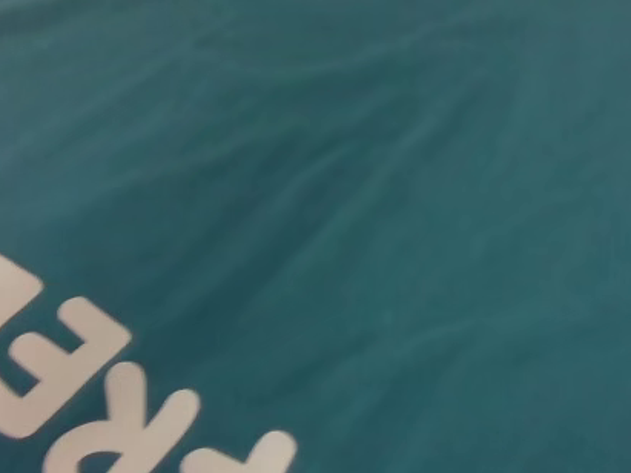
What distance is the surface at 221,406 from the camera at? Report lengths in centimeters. 30.7 cm.
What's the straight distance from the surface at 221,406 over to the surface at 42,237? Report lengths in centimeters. 10.6 cm.
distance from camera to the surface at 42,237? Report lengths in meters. 0.360 m.
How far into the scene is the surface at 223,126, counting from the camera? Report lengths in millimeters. 402 mm.
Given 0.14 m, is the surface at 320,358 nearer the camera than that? No.
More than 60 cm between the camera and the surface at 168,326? No.
